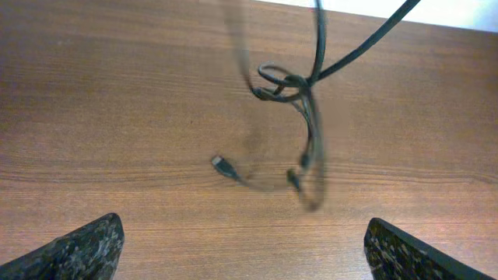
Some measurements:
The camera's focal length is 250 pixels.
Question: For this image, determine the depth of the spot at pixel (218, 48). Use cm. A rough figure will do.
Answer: 50

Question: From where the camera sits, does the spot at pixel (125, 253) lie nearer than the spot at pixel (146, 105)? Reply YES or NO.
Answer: YES.

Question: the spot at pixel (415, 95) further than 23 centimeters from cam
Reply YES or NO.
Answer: YES.

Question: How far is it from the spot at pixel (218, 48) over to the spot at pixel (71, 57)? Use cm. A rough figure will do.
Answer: 26

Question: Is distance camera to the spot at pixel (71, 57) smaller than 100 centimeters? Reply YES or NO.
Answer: YES.

